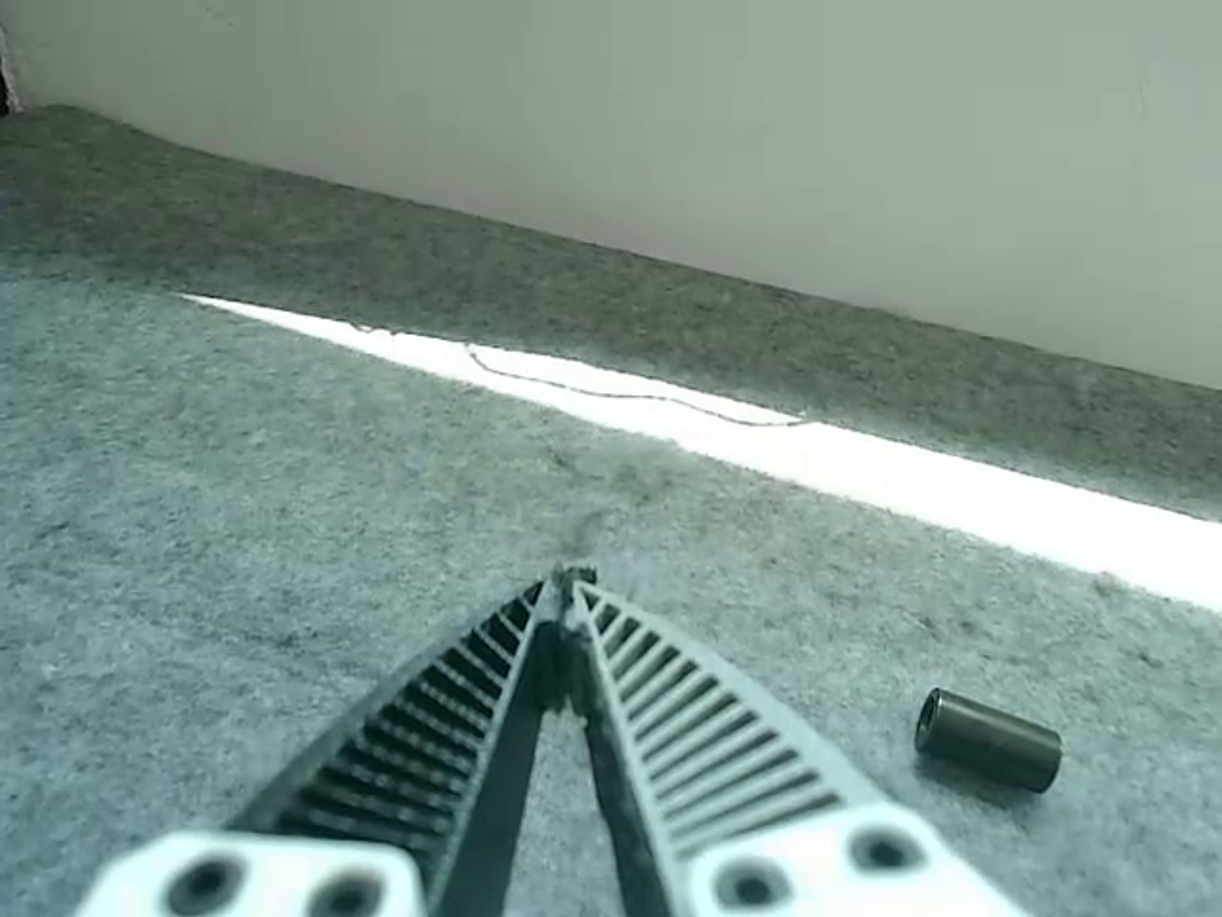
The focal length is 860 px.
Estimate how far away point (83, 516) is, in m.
0.278
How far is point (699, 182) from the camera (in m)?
0.448
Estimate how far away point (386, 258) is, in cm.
43.4
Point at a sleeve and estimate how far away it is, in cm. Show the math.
Location: (988, 738)
Endpoints: (977, 774), (999, 711)
Apparent size = √((999 − 977)² + (774 − 711)²) = 67 px
Real size ≈ 1.9 cm
Distance = focal length × real size / apparent size = 860 × 1.9 / 67 = 24.4 cm
